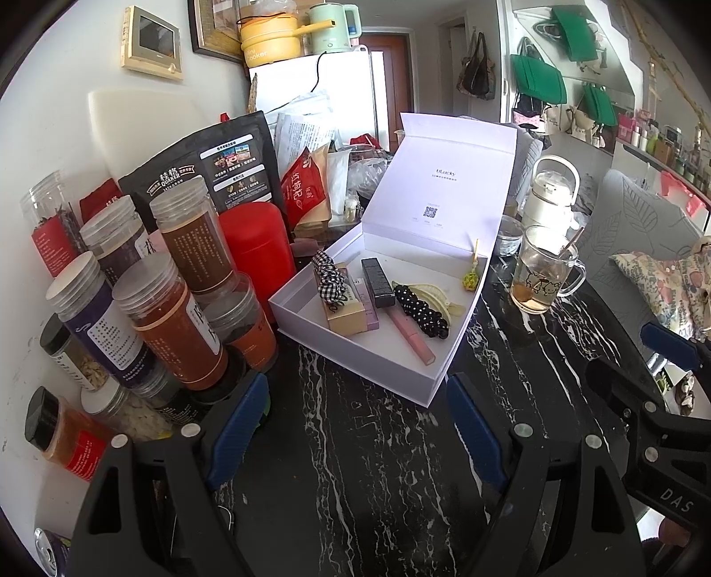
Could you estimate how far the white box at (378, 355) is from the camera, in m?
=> That's 0.263 metres.
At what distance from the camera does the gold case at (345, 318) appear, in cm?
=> It's roughly 31.0 centimetres from the lens.
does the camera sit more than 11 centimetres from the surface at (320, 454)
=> Yes
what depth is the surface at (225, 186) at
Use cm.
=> 34.3 centimetres or so.
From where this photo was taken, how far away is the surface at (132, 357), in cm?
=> I'd estimate 17.4 centimetres.
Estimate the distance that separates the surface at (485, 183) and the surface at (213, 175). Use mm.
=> Roughly 424 millimetres.
